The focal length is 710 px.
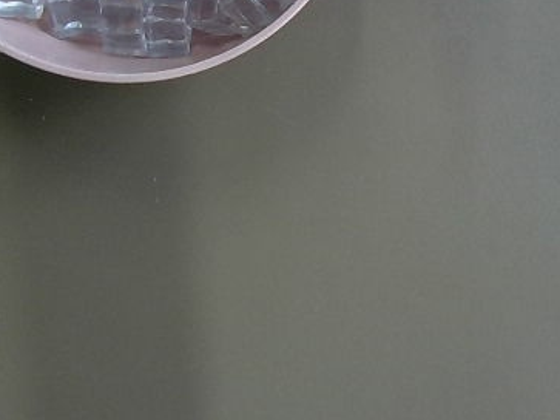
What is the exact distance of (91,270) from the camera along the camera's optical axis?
402mm

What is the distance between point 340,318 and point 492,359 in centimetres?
8.9

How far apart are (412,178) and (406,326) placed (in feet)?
0.27

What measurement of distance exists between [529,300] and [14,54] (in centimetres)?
29.1

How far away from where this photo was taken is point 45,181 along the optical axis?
397 mm

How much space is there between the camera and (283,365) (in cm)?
40.5

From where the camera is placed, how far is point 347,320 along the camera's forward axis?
0.40 meters

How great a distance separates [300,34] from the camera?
38.5cm

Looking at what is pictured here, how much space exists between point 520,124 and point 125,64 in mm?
214

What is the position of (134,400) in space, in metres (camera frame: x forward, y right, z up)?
(0.409, -0.078, -0.103)

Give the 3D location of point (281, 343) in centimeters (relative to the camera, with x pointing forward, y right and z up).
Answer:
(40.4, 0.1, -7.3)

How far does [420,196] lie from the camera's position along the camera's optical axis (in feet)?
1.29

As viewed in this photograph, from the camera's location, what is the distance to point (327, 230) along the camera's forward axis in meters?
0.40

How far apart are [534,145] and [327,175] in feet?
0.38

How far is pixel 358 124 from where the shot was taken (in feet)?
1.28

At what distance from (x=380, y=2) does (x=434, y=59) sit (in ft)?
0.14

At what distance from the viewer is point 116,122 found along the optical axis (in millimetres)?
393

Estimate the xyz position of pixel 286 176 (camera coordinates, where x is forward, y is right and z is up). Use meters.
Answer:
(0.394, 0.003, 0.018)
